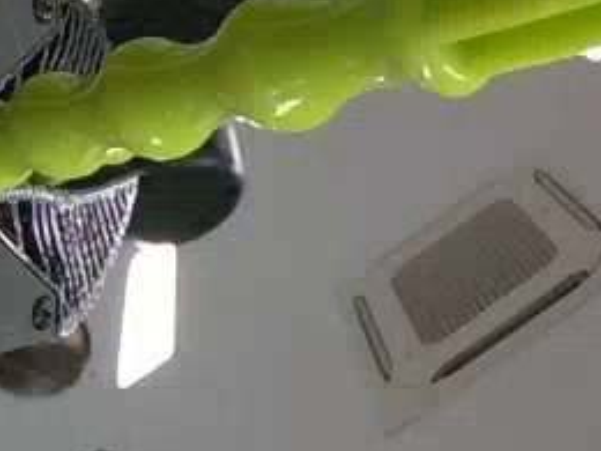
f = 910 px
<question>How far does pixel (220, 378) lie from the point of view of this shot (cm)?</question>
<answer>~352.6 centimeters.</answer>
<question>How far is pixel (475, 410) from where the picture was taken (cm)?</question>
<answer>~257.9 centimeters.</answer>
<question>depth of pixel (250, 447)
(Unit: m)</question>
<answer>~3.096 meters.</answer>
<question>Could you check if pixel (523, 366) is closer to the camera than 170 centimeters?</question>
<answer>No.</answer>
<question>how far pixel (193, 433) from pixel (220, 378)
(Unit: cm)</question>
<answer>~25.0 centimeters.</answer>
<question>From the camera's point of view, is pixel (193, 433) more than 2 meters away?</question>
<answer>Yes.</answer>
